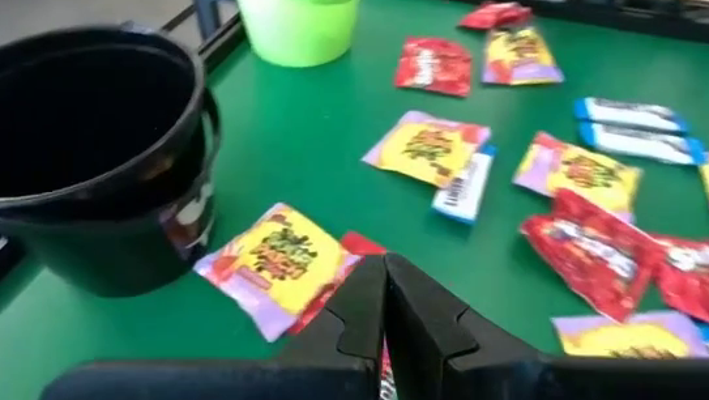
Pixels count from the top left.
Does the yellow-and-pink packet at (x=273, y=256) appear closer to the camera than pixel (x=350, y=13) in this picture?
Yes
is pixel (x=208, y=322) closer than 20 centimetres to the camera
No
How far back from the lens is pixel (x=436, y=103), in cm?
Around 39.9 centimetres
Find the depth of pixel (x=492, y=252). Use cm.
Around 29.3 centimetres
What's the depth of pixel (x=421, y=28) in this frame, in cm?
Around 49.1 centimetres
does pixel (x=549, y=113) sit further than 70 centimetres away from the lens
No
